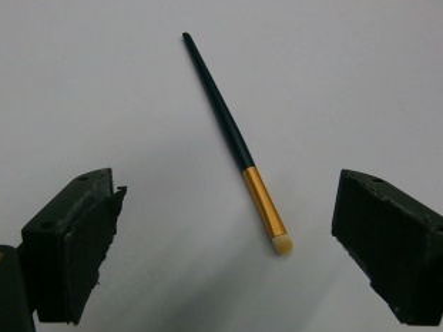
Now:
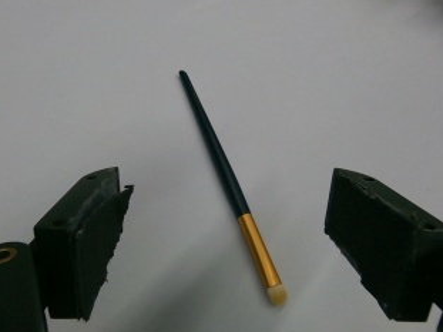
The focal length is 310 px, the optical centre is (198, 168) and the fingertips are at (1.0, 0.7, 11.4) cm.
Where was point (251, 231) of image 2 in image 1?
[256, 183]
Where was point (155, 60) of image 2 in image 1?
[160, 24]
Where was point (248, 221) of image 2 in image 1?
[253, 174]
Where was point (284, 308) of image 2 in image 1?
[289, 257]
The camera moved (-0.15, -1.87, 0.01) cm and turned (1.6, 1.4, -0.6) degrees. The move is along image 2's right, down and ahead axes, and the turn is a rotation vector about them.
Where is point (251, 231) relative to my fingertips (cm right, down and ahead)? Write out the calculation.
In image 1: (256, 183)
Lens distortion: small
Corrected for the turn = (256, 183) rotated by (-1.6, -1.4, 0.6) degrees = (248, 192)
Parallax in y = 192 − 231 = -39 px
Pixels from centre = 192 − 168 = 24 px
Depth = (focal length × move down − pixels from centre × move ahead) / parallax = (310 × (-1.87) − 24 × 0.01) / (-39) = (-579.7 − 0.24) / (-39) = -579.94 / (-39) = 14.9 cm
Right of the camera = (x − centre x) × depth / focal length = (251 − 198) × 14.9 / 310 = 2.5 cm
Down from the camera = (y − centre y) × depth / focal length = (231 − 168) × 14.9 / 310 = 3.0 cm
From the fingertips = (right, down, depth) − fingertips = (2.5, 3.0, 14.9) − (1.0, 0.7, 11.4) = (1.5, 2.3, 3.5) cm
Between the fingers? no
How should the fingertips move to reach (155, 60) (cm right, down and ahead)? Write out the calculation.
In image 1: (160, 24)
Lens distortion: small
Corrected for the turn = (160, 24) rotated by (-1.6, -1.4, 0.6) degrees = (154, 34)
Parallax in y = 34 − 60 = -26 px
Pixels from centre = 34 − 168 = -134 px
Depth = (focal length × move down − pixels from centre × move ahead) / parallax = (310 × (-1.87) − (-134) × 0.01) / (-26) = (-579.7 − (-1.34)) / (-26) = -578.36 / (-26) = 22.2 cm
Right of the camera = (x − centre x) × depth / focal length = (155 − 198) × 22.2 / 310 = -3.1 cm
Down from the camera = (y − centre y) × depth / focal length = (60 − 168) × 22.2 / 310 = -7.7 cm
From the fingertips = (right, down, depth) − fingertips = (-3.1, -7.7, 22.2) − (1.0, 0.7, 11.4) = (-4.1, -8.4, 10.8) cm
Between the fingers? no
